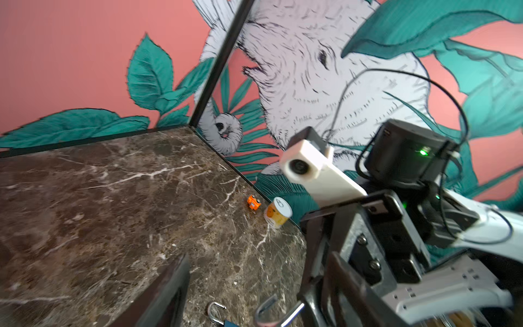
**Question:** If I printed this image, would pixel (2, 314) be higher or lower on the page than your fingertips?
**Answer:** Pixel (2, 314) is lower in the image.

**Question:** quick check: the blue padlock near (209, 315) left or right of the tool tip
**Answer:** Looks like left.

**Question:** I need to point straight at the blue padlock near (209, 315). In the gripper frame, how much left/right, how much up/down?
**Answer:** It's 3.2in to the left and 12.0in down in the gripper's frame.

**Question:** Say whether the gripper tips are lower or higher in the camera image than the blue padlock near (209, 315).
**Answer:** In the camera image, the gripper tips appear higher than the blue padlock near (209, 315).

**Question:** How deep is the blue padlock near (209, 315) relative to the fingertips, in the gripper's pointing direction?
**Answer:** Approximately 4.7in.

